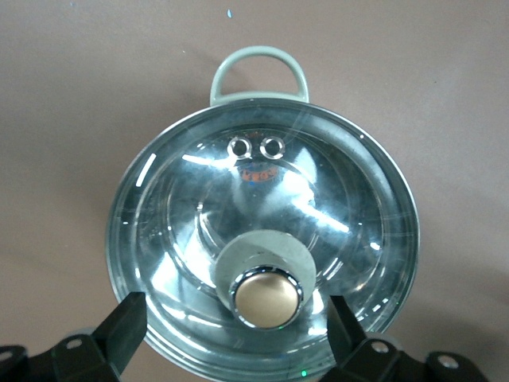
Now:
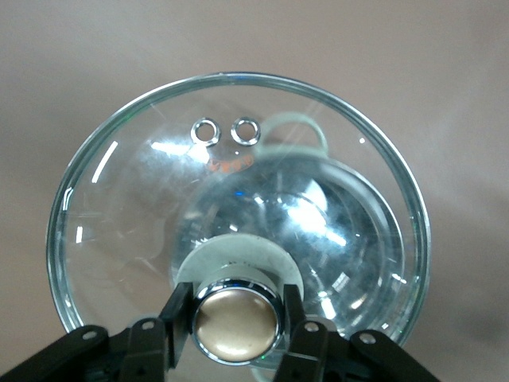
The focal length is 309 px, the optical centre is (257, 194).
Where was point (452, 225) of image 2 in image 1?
[464, 191]
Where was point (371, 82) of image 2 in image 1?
[364, 11]
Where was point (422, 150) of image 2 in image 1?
[430, 99]
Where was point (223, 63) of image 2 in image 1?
out of view
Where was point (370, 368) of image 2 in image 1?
on the gripper
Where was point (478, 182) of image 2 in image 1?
[497, 137]
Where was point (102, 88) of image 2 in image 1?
[15, 30]
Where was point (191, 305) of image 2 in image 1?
on the gripper
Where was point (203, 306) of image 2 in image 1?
moved
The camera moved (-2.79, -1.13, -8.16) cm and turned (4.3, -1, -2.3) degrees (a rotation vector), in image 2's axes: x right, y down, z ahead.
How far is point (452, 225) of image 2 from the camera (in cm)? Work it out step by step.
Match in image 1: (464, 191)
Lens distortion: small
With the camera's turn undone = (464, 191) rotated by (-4.3, 1, 2.3) degrees = (472, 223)
Shift in x = 472 - 452 = 20 px
Pixels from centre = 472 - 257 = 215 px
Depth = (focal length * move right - pixels from centre * move ahead) / shift = (309 * (-2.79) - 215 * (-8.16)) / 20 = (-862.11 - (-1754.4)) / 20 = 892.29 / 20 = 44.6 cm
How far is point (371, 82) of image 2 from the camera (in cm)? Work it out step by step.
Match in image 1: (364, 11)
Lens distortion: small
With the camera's turn undone = (364, 11) rotated by (-4.3, 1, 2.3) degrees = (372, 44)
Shift in y = 44 - 82 = -38 px
Pixels from centre = 44 - 194 = -150 px
Depth = (focal length * move down - pixels from centre * move ahead) / shift = (309 * (-1.13) - (-150) * (-8.16)) / (-38) = (-349.17 - 1224) / (-38) = -1573.17 / (-38) = 41.4 cm
